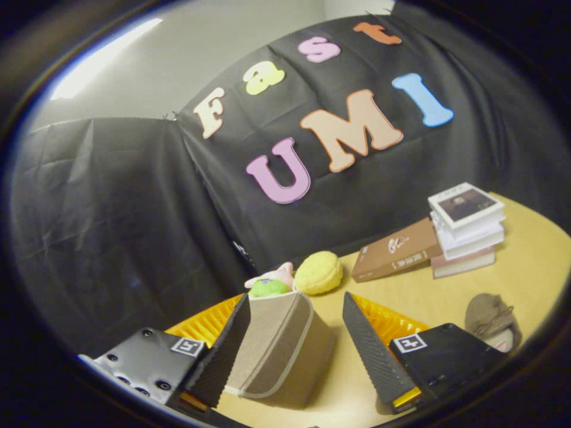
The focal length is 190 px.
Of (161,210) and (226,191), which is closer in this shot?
(161,210)

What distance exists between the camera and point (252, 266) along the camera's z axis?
1.103 meters

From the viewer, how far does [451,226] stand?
1.134 feet

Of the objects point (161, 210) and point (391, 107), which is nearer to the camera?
point (391, 107)

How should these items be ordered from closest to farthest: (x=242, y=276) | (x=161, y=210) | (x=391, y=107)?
(x=391, y=107), (x=161, y=210), (x=242, y=276)

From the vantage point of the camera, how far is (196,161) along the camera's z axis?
3.661 feet

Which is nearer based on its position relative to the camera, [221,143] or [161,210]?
[161,210]

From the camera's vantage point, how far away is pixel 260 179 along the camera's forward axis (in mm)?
1023

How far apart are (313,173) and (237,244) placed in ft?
2.063

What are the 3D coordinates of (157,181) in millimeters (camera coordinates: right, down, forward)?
(-668, -202, 845)

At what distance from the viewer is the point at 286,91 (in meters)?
0.784

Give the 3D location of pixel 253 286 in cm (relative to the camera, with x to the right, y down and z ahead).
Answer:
(-11.9, 29.9, 65.3)

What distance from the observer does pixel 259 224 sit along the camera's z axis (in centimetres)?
110.1

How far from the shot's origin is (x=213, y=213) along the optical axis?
1072mm

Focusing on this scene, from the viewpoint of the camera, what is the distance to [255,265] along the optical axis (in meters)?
1.102

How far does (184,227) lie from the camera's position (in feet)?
2.850

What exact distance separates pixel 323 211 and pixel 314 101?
2.002ft

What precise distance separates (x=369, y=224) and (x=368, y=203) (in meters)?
0.120

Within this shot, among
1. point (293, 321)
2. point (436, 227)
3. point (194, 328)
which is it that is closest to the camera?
point (194, 328)

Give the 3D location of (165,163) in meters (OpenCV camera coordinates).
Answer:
(-0.690, -0.334, 0.933)

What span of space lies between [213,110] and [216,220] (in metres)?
0.781

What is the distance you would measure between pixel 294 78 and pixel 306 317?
1076mm

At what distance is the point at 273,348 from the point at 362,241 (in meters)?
0.783
